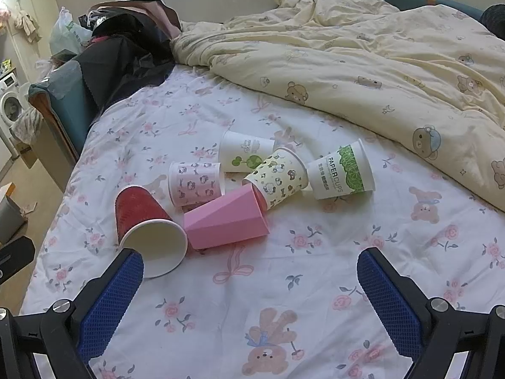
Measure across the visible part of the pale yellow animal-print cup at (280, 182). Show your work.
Real size ≈ 5.9 cm
Edge pixels: (263, 161), (290, 195)
Size in pixels = √((290 − 263)² + (195 − 161)²) = 43 px
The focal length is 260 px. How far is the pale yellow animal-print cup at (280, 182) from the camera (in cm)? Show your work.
Distance from the camera = focal length × real size / size in pixels = 260 × 5.9 / 43 = 35.7 cm
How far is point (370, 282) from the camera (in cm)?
9.5
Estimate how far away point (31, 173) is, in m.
1.555
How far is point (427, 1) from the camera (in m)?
0.788
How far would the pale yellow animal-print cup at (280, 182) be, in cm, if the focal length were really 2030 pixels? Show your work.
Distance from the camera = focal length × real size / size in pixels = 2030 × 5.9 / 43 = 278.5 cm
